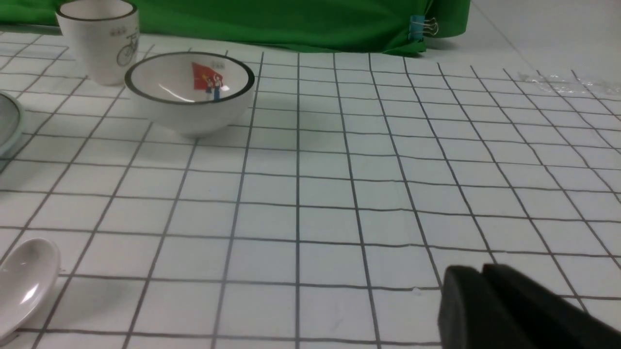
which is deeper the surface at (61,129) or the surface at (515,61)
Options: the surface at (61,129) | the surface at (515,61)
the surface at (515,61)
dist the surface at (135,173) to the surface at (419,266)?
Options: 24.3 centimeters | 14.2 centimeters
24.3 centimeters
How far is it from the surface at (99,207) over to the surface at (61,129)?
Options: 24.5 centimeters | 12.7 centimeters | 90.8 centimeters | 47.2 centimeters
12.7 centimeters
how far the surface at (178,30) from the surface at (477,87)
Options: 26.1 centimeters | 41.4 centimeters
41.4 centimeters
What depth would a depth sensor at the camera report for the surface at (178,30)?
Options: 61.6 centimeters | 21.5 centimeters | 104.5 centimeters | 36.4 centimeters
61.6 centimeters
I need to know: is the surface at (99,207) over 16 centimeters from the camera?
Options: No | Yes
Yes
The surface at (477,87): how much farther than the surface at (135,173)?
Options: 78.3 centimeters | 50.2 centimeters | 20.6 centimeters | 32.2 centimeters
20.6 centimeters
